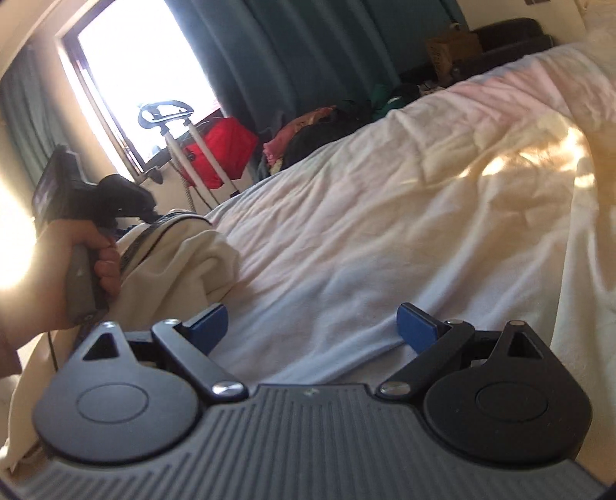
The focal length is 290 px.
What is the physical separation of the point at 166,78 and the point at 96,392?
6.257ft

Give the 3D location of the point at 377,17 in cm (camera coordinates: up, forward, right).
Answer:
(121.9, 120.8, 35.2)

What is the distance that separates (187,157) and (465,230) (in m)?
1.061

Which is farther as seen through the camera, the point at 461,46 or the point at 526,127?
the point at 461,46

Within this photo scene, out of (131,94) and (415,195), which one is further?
(131,94)

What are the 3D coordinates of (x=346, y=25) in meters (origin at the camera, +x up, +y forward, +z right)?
(1.141, 1.222, 0.175)

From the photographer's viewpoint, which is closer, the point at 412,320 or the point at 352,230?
the point at 412,320

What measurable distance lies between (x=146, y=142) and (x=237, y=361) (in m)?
1.864

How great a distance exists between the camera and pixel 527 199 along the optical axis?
17.9cm

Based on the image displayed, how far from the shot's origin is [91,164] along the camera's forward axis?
1423 millimetres

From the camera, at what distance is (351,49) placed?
50.36 inches

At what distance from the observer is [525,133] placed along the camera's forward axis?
0.251 metres

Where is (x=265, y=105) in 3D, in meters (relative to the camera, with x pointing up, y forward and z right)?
(0.682, 1.345, -0.248)

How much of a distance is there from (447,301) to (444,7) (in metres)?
1.916

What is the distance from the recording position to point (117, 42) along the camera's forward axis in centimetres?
121.6

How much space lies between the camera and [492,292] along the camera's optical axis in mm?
136

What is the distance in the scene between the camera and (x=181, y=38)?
50.68 inches

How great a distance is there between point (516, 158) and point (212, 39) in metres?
1.543

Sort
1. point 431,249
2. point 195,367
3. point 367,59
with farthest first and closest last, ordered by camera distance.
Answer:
point 367,59 > point 431,249 > point 195,367

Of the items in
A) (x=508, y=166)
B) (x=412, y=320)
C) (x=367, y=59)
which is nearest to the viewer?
(x=412, y=320)

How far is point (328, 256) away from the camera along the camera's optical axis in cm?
25.2

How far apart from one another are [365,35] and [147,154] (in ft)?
4.968

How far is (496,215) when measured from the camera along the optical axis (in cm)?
18.4
